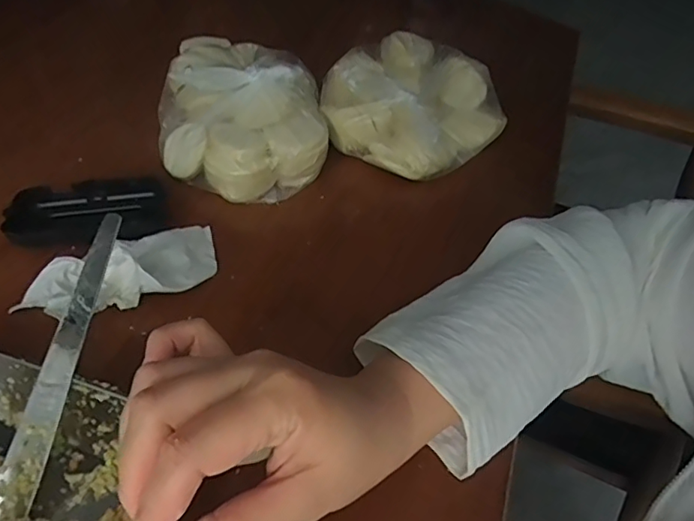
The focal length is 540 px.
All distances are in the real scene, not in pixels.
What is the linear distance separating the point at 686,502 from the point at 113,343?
361 millimetres

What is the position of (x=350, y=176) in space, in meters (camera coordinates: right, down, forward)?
(0.003, -0.072, 0.465)

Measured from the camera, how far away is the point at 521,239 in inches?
13.57

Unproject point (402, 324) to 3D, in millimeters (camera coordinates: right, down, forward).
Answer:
(32, 37, 310)

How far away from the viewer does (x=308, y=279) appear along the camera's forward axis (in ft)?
1.27

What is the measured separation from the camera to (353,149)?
468 mm

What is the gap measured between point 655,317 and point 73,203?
1.364ft

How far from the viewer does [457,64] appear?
50.6cm

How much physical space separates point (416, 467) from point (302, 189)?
0.24 metres

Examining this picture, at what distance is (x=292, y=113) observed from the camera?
0.44 meters

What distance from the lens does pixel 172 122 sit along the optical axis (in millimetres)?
461

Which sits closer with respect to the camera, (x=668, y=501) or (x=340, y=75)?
(x=668, y=501)

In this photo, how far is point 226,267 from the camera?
398mm

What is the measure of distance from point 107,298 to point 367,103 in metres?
0.26

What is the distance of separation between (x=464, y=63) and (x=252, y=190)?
0.24m

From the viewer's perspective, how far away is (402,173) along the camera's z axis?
453mm

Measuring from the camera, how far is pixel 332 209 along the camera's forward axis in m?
0.43

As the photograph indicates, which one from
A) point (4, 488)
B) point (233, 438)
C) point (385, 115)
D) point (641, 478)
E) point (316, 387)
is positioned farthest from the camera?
point (641, 478)

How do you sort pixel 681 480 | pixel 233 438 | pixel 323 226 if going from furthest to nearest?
pixel 323 226 → pixel 681 480 → pixel 233 438

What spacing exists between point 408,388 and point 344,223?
0.19 m

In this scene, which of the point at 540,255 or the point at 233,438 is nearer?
the point at 233,438

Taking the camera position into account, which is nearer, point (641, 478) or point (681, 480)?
point (681, 480)

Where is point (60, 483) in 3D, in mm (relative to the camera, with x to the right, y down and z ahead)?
(-154, 119, 288)
